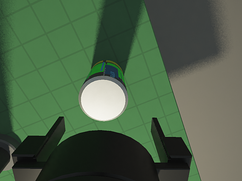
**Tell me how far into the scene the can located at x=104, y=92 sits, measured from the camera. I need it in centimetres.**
About 21.1 cm from the camera.

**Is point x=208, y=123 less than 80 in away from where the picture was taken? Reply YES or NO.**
YES

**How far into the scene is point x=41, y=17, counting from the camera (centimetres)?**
28.7 cm.

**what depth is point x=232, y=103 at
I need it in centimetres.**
The depth is 108.7 cm.

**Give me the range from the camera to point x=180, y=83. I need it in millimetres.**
1020 mm.

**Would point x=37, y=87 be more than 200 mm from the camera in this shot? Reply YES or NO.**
YES

